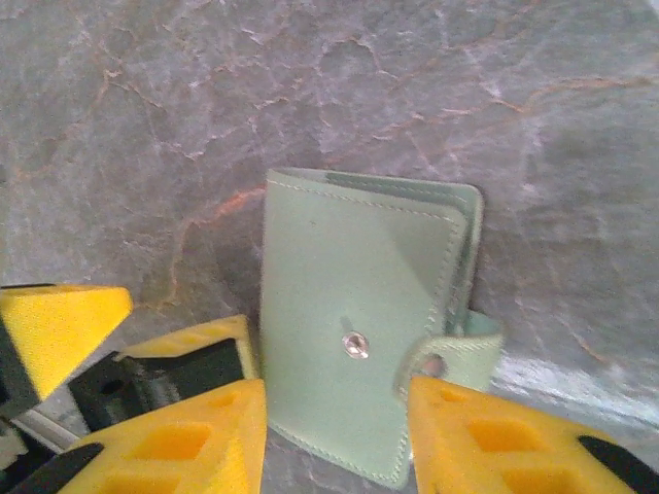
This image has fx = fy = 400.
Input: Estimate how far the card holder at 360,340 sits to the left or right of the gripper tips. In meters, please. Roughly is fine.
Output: It's 0.01 metres to the right.
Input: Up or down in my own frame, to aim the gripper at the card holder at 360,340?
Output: You'd move down.
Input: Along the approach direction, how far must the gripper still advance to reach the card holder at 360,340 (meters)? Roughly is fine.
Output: Looks like 0.05 metres.
